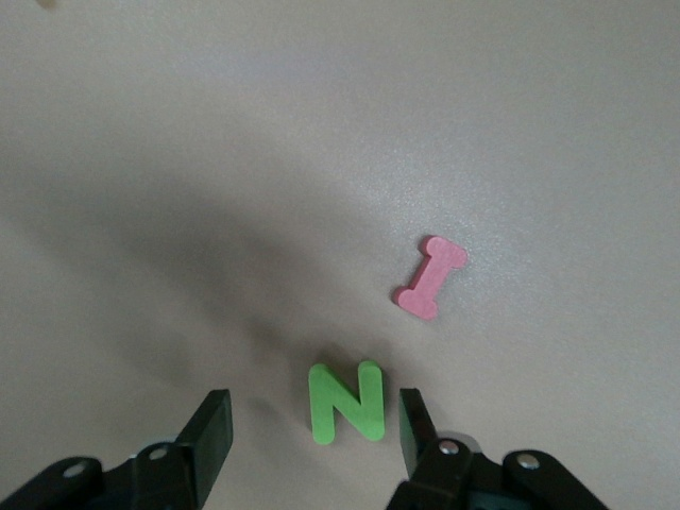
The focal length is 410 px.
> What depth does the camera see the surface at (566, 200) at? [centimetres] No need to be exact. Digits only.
16
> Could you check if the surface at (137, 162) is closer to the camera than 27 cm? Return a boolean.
true
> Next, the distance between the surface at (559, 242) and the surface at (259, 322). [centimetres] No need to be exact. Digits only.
13
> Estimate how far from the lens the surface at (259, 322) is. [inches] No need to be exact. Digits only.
7
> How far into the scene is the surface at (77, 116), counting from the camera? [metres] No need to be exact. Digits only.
0.16
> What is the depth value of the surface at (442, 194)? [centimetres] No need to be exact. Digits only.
16
